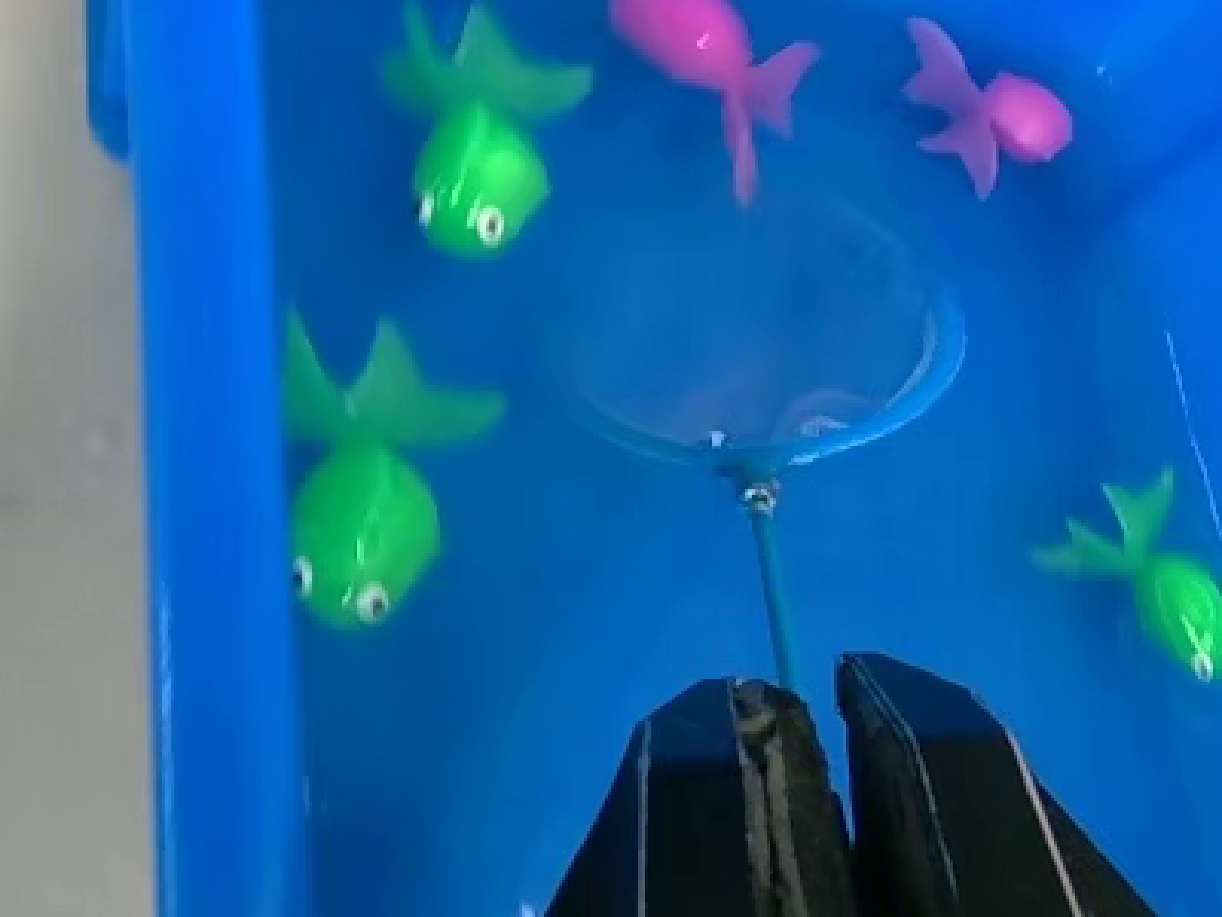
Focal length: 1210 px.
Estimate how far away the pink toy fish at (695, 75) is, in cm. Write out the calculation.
True size ≈ 3.3 cm
Edges: (615, 30), (790, 130)
Size in the image = √((790 − 615)² + (130 − 30)²) = 202 px
Depth = focal length × true size / size in the image = 1210 × 3.3 / 202 = 19.8 cm
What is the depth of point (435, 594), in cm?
15.1
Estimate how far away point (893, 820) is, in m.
0.071
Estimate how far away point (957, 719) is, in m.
0.078
